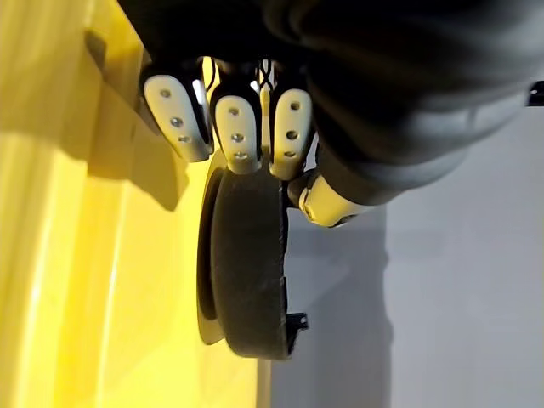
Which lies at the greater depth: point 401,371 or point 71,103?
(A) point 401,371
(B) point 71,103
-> A
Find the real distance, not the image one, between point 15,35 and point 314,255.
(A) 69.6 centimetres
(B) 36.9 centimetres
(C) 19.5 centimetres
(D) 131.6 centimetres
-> A
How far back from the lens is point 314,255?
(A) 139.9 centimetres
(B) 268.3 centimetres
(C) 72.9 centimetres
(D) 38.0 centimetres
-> C
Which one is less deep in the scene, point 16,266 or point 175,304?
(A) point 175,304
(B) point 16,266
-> B
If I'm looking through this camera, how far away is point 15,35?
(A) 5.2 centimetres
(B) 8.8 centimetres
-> B
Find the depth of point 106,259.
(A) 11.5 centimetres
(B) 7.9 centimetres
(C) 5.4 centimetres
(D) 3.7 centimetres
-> A
